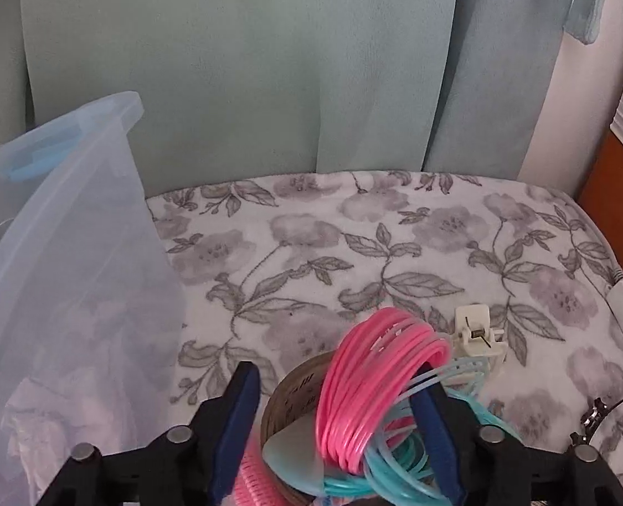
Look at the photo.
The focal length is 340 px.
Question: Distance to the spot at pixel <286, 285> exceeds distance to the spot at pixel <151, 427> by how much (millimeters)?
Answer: 86 mm

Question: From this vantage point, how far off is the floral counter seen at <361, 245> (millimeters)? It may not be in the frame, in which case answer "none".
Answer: 284 mm

